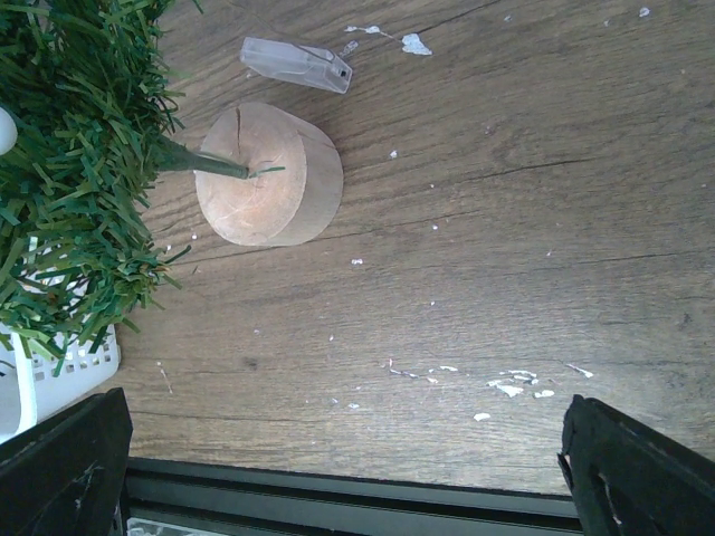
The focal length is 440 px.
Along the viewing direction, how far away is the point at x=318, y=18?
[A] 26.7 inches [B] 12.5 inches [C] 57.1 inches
B
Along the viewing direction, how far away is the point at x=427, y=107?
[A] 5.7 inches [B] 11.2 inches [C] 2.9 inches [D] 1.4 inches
B
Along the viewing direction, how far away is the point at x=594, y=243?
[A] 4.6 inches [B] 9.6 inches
B
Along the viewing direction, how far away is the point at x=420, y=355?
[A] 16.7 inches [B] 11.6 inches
B
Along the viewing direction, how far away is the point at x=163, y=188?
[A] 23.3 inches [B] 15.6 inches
B
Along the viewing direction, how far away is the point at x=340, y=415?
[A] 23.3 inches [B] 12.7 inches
B
